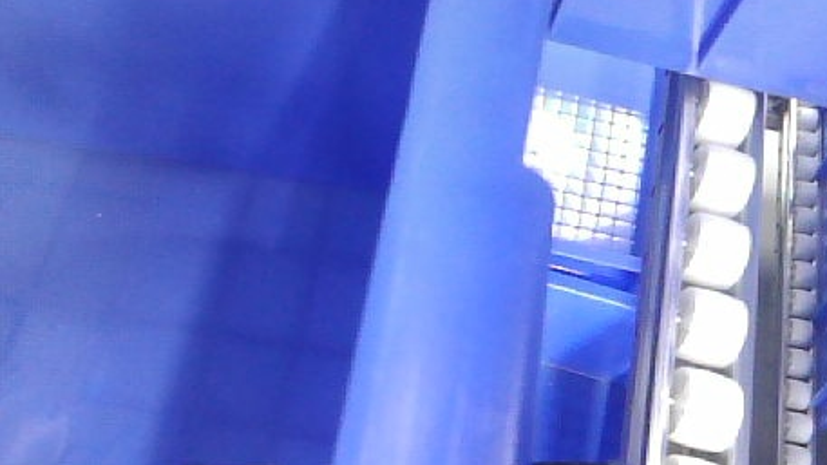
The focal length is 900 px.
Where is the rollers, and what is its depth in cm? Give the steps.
Pixel: (708, 332)
Endpoints: (676, 313), (750, 318)
Span in pixels = √((750 - 676)² + (318 - 313)²) = 74 px
Actual span ≈ 3.0 cm
Depth = focal length · actual span / span in pixels = 900 · 3.0 / 74 = 36.5 cm
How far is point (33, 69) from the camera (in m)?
0.286
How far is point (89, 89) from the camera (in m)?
0.290
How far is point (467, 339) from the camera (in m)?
0.113
